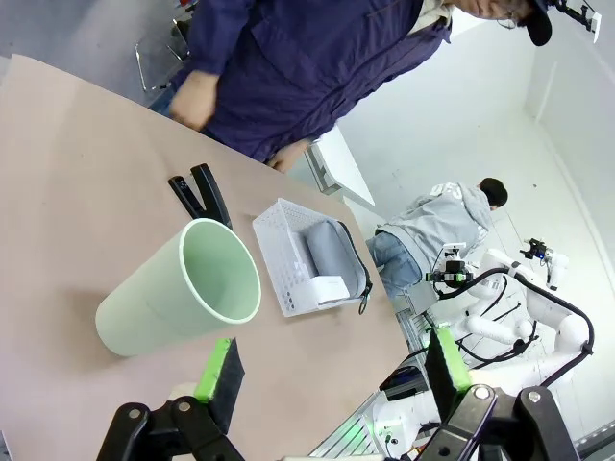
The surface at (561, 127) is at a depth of 91 in.
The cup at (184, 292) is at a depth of 9 in.
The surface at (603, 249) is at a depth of 88 in.
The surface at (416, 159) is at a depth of 127 in.
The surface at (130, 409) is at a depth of 3 in.
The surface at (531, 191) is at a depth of 105 in.
